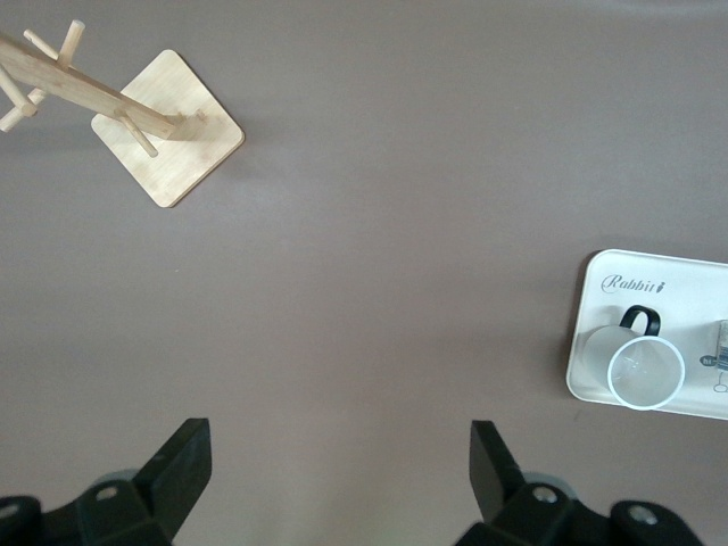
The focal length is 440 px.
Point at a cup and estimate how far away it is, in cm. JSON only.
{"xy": [640, 366], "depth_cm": 62.4}
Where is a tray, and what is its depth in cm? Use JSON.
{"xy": [686, 290], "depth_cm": 61.8}
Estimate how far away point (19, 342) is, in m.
0.67
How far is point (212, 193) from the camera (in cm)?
63.0
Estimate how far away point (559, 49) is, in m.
0.59
